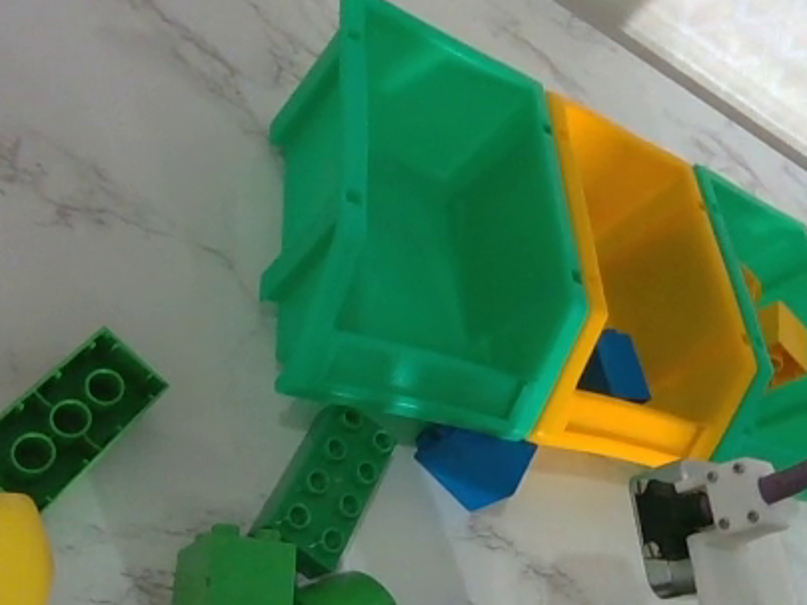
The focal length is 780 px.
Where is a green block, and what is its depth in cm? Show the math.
Location: (232, 598)
Edges: (171, 593), (293, 603)
Size in pixels = √((293 − 171)² + (603 − 593)²) = 122 px
Physical size ≈ 4.3 cm
Depth = focal length × physical size / size in pixels = 780 × 4.3 / 122 = 27.5 cm
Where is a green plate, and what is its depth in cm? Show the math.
Location: (60, 436)
Edges: (26, 394), (92, 460)
Size in pixels = √((92 − 26)² + (460 − 394)²) = 93 px
Physical size ≈ 3.1 cm
Depth = focal length × physical size / size in pixels = 780 × 3.1 / 93 = 26.0 cm
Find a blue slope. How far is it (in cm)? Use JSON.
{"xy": [474, 466], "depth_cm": 34.0}
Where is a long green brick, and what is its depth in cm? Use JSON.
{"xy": [324, 488], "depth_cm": 29.7}
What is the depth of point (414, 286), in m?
0.395
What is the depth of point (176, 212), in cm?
33.9
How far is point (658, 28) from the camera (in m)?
0.688
